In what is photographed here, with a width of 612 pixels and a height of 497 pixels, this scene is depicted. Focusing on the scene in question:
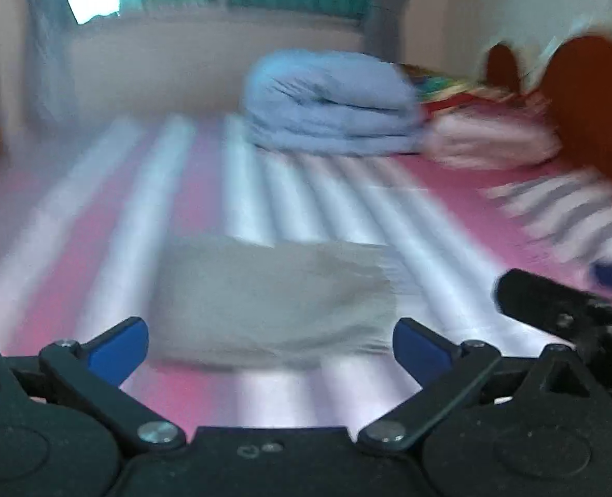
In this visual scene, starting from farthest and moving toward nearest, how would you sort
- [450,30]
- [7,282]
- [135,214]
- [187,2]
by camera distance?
[450,30] > [187,2] > [135,214] > [7,282]

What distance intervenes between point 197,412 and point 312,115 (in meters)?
0.956

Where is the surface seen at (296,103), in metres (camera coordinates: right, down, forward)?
(-0.025, -0.436, 1.103)

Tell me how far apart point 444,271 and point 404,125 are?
0.683 metres

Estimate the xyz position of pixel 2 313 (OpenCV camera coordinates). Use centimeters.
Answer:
(-43.3, 10.0, 42.1)

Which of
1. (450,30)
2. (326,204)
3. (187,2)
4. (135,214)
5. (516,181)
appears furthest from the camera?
(450,30)

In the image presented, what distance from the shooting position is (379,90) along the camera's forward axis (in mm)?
1095

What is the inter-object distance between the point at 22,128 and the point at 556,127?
2543mm

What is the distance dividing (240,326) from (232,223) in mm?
282

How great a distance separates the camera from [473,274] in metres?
0.660

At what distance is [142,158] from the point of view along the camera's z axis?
962 millimetres

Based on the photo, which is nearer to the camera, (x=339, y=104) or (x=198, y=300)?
(x=198, y=300)

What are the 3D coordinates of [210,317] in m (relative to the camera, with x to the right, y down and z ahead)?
(-0.124, 0.091, 0.489)

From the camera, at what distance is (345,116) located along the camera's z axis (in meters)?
1.137

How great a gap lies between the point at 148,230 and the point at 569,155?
4.578 ft

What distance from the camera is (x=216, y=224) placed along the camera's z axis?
706 mm

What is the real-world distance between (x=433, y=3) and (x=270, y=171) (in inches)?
68.60

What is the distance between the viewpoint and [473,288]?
0.621 metres

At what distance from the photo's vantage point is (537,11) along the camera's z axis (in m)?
1.249

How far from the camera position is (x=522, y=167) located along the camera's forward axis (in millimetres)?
1239

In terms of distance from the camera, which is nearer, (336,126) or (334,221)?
(334,221)

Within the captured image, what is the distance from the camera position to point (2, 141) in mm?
1565

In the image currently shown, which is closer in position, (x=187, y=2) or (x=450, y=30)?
(x=187, y=2)
